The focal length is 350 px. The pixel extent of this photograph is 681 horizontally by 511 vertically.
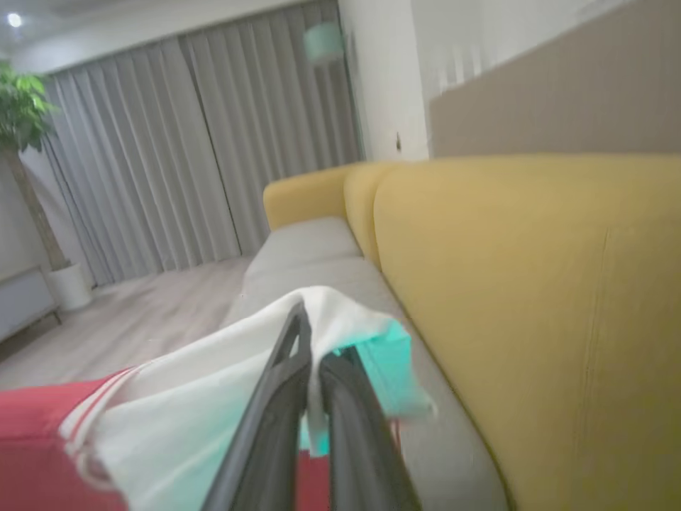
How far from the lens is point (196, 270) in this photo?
11.224 feet

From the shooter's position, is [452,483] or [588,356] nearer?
[588,356]

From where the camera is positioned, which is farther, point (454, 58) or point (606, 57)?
point (454, 58)

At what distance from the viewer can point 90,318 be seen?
2.555 metres

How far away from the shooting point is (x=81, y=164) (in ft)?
10.673

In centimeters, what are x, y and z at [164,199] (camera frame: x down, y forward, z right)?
(-56.4, 343.6, -176.8)

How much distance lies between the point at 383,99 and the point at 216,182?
75.79 inches

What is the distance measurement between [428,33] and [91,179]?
130.48 inches

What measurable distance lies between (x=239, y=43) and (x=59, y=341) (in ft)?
9.502

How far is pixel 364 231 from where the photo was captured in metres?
1.658

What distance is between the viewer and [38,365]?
1.842 meters

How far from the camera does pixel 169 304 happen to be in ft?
8.311

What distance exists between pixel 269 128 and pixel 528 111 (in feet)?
9.554

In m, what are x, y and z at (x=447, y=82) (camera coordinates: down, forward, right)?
(-0.738, 1.595, 0.454)

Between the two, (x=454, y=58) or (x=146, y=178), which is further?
(x=146, y=178)

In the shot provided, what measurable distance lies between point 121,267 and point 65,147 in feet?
4.141

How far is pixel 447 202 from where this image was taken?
0.674 metres

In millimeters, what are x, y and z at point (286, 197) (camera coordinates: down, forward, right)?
(-440, 2694, -412)

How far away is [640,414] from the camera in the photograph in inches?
13.38

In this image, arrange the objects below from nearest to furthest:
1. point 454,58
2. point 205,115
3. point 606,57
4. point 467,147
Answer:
point 606,57, point 467,147, point 454,58, point 205,115

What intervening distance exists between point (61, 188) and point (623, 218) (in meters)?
4.256

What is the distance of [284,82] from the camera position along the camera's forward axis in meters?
3.352

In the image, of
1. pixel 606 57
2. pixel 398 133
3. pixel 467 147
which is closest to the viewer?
pixel 606 57
